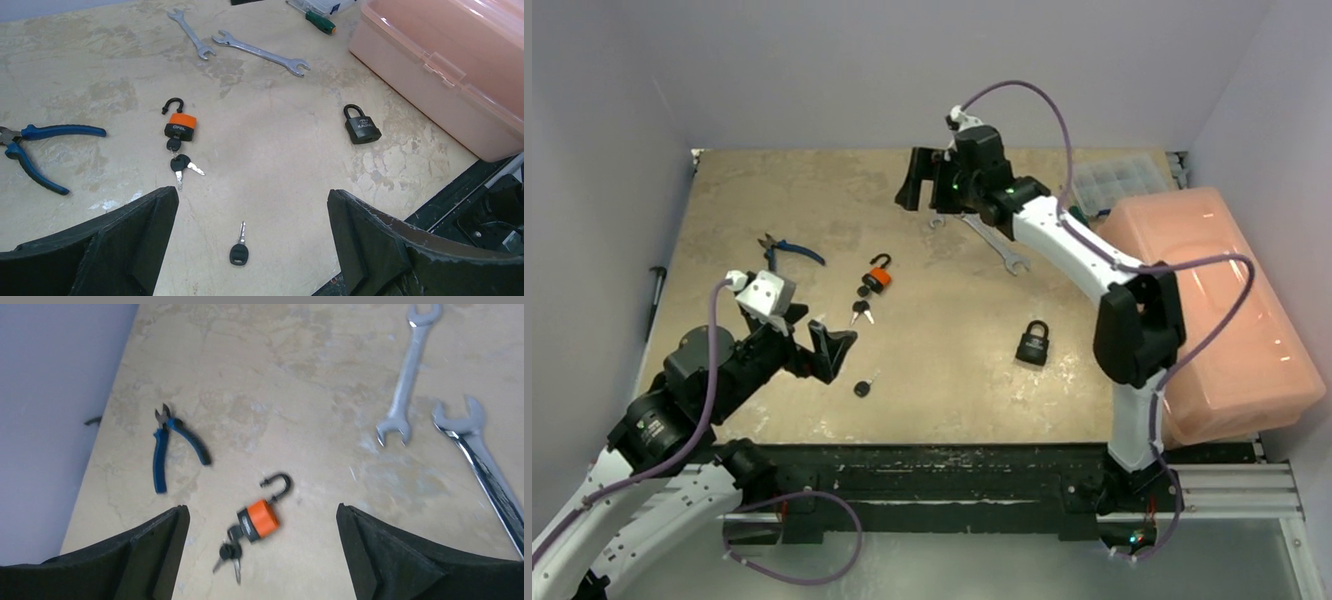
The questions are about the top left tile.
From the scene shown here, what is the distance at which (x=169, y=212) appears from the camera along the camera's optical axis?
0.453 ft

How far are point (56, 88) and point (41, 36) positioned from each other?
0.139m

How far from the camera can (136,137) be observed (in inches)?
17.34

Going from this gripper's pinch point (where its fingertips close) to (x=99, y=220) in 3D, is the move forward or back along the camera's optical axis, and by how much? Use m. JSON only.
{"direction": "back", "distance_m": 0.055}

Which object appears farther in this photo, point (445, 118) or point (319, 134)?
point (445, 118)

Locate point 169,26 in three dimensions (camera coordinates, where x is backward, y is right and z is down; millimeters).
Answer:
(-582, -215, -274)

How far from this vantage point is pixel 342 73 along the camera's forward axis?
0.607m

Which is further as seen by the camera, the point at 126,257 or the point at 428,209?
the point at 428,209

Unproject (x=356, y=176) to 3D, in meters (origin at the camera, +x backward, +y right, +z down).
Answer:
(-0.480, 0.163, 0.048)

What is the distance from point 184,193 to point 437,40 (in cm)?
51.9

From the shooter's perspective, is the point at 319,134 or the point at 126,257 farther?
the point at 319,134

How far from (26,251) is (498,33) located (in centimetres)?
59.3

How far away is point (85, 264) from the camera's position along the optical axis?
7.3cm

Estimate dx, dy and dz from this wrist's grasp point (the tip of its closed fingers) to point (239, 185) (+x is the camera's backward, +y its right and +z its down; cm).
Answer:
(-28.4, -3.5, 3.4)

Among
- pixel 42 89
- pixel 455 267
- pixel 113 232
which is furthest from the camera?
pixel 42 89

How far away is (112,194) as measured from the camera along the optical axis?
390 millimetres

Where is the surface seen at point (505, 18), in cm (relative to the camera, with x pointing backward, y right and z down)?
(-41.8, 37.9, -20.9)

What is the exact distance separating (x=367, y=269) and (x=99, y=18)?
0.687 metres

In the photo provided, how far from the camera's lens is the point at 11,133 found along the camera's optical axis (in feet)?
1.276

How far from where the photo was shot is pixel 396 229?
0.285ft

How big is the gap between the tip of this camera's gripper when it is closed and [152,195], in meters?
0.052

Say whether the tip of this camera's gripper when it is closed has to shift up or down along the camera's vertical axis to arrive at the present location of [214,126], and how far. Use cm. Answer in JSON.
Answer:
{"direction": "up", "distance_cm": 6.7}

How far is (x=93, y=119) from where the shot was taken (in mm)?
442

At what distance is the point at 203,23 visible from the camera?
0.605m

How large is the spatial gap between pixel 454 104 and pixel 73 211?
679 millimetres

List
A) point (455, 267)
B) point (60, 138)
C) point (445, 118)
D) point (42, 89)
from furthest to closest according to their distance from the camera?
point (445, 118)
point (42, 89)
point (60, 138)
point (455, 267)

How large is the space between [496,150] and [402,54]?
0.261 m
